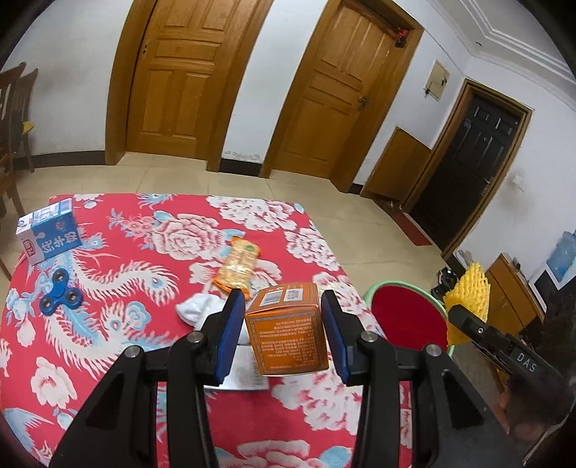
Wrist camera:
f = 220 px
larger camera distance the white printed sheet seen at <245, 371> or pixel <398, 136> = pixel <398, 136>
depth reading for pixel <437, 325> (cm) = 40.7
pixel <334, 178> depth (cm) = 230.4
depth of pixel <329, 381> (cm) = 22.1
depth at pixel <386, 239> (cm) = 178.9
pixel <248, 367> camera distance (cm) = 19.2
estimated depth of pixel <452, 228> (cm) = 201.1
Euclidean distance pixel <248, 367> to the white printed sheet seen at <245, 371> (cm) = 0.6
